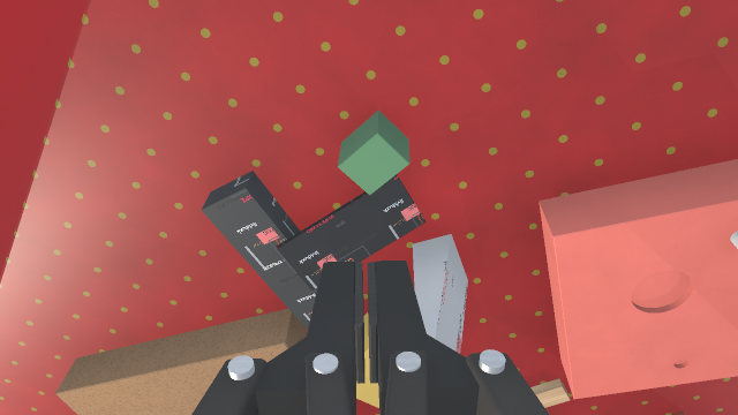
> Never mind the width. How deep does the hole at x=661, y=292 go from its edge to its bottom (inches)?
Approximately 0.2 inches.
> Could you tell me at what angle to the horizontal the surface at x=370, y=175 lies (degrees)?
Approximately 0°.
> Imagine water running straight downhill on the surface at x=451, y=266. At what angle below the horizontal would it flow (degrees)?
Approximately 80°.
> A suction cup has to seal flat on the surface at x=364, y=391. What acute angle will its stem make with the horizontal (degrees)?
Approximately 90°.
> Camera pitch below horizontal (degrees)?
Approximately 55°.
